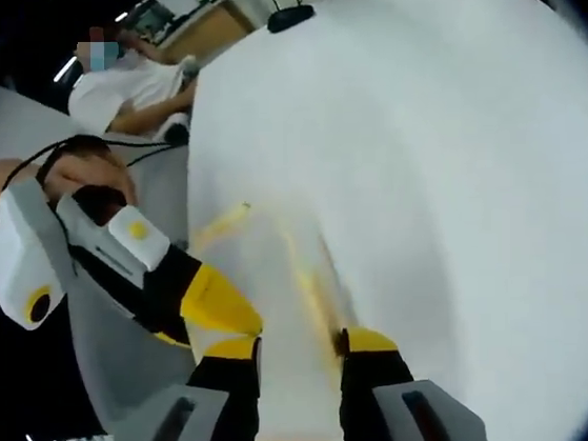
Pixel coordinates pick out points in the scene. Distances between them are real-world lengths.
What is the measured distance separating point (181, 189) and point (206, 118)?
134 mm

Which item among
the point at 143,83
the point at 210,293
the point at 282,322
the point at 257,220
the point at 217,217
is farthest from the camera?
the point at 143,83

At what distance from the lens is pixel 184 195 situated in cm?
33.3

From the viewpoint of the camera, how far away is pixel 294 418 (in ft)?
0.550

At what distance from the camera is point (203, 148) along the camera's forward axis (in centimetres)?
32.3

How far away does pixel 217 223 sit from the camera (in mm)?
269

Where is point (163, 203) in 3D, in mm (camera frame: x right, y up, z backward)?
(-205, 28, -308)

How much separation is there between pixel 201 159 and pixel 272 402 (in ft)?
1.134

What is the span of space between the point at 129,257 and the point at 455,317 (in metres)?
0.226

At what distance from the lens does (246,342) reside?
8.7 centimetres

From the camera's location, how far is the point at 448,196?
0.156 metres

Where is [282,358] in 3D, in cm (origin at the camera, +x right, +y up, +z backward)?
(-1.2, -13.6, -19.0)

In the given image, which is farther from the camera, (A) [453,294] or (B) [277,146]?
(B) [277,146]

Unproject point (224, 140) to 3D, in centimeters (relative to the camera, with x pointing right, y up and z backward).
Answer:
(-10.2, 11.8, -30.1)

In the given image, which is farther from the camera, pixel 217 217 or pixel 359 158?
pixel 217 217

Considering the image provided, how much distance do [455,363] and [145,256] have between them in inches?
9.19

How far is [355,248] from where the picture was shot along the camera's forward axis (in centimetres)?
18.6

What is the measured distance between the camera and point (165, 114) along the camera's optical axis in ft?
1.992

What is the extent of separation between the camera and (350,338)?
0.089 meters

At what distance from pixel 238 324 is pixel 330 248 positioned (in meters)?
0.114

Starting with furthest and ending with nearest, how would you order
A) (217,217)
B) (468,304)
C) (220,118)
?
(220,118)
(217,217)
(468,304)

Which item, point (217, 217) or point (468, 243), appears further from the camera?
point (217, 217)

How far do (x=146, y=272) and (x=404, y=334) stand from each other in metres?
0.187
